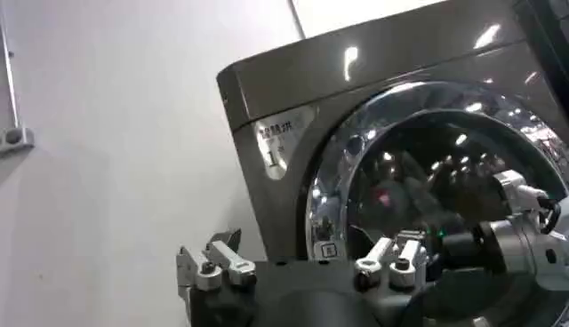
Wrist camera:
How far apart are the surface at [421, 116] and the door at [427, 168] in real space, point to point? Give it in inches.
Answer:
4.5
What's the as-the-crow-flies distance from the surface at [318, 47] to the surface at [296, 221]? Give it in inches.
Answer:
14.2
Tell me how far into the scene the door at [427, 168] sits, measured from the camera. Give it in inches.
Answer:
24.4
Can you tell how far the surface at [477, 131] is from the camera? Give it in inches.
Answer:
23.5
